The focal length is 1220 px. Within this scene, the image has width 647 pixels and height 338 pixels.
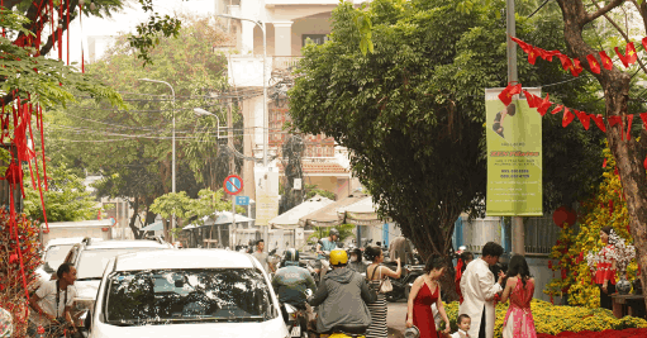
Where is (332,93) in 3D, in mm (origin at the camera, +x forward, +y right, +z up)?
(23910, 180, 1491)

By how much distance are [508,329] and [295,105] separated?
32.4 feet

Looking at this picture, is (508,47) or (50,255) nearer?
(508,47)

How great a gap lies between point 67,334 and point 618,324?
24.9 feet

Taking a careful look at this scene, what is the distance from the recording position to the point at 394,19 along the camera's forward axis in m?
23.6

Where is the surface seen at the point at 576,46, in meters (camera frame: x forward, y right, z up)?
(15.41, 3.26, 1.58)

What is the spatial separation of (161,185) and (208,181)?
3000 mm

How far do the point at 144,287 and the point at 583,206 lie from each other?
12906mm

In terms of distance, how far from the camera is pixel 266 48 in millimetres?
56601

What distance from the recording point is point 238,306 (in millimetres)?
11598

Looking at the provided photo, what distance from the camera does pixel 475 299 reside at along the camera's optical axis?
650 inches

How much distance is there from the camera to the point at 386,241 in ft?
170

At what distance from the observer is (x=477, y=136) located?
2383 cm

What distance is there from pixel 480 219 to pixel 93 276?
53.1 feet

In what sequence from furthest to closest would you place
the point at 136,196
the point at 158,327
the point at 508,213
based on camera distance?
the point at 136,196 > the point at 508,213 > the point at 158,327

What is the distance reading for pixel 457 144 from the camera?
2420 cm

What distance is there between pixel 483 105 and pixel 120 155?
45223 mm

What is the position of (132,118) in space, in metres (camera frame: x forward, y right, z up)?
(63.33, -9.70, 2.61)

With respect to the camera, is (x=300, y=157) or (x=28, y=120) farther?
(x=300, y=157)

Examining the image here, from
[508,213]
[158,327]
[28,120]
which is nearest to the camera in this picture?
[158,327]

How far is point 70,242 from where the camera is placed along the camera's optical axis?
26272 millimetres

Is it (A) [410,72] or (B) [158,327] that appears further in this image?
(A) [410,72]

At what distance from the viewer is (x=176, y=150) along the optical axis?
63.4 metres
